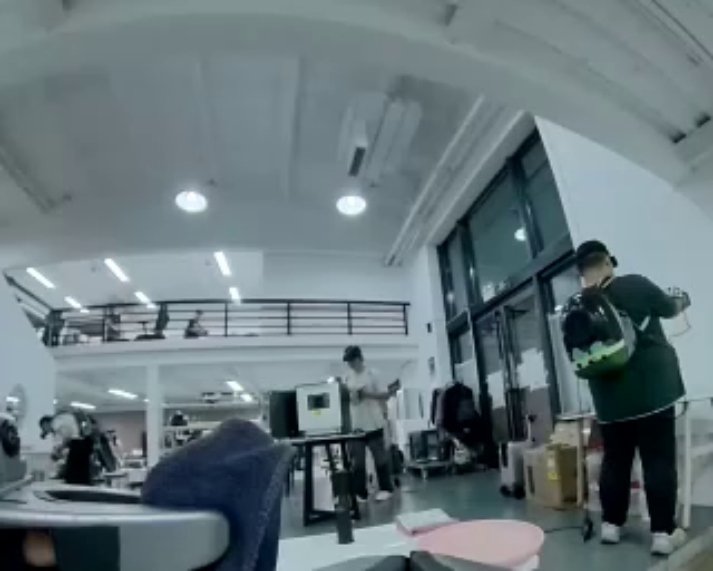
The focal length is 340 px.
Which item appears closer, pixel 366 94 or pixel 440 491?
pixel 440 491

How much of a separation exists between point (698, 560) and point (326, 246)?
24.479 feet

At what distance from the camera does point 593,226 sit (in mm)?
2938

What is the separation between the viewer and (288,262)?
746.3 cm

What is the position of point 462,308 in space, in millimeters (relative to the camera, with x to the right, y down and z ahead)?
(1947, 382, 6104)

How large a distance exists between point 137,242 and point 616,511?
349.34 inches

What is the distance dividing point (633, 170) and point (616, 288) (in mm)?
1906

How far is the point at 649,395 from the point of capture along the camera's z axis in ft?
3.949

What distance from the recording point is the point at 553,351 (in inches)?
143.39

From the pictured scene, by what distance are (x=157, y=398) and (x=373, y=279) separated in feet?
16.389

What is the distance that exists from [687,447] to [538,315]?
2.834 m

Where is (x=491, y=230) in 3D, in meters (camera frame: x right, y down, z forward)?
(2.204, -0.989, 5.522)

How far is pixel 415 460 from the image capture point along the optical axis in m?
5.452

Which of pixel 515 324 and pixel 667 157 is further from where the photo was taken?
pixel 515 324

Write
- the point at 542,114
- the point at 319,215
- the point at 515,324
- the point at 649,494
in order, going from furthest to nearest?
1. the point at 319,215
2. the point at 515,324
3. the point at 542,114
4. the point at 649,494

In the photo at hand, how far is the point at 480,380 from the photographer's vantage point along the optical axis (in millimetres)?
5105

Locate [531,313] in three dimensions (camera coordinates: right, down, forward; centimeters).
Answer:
(233.0, 28.2, 419.3)

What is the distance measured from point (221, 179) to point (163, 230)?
1864 millimetres

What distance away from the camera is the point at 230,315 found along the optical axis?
6853 millimetres

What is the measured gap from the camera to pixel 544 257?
394.0cm

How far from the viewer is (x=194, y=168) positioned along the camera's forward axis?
608.8 cm

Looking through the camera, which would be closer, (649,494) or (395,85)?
(649,494)

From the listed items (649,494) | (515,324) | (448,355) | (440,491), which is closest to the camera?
(649,494)
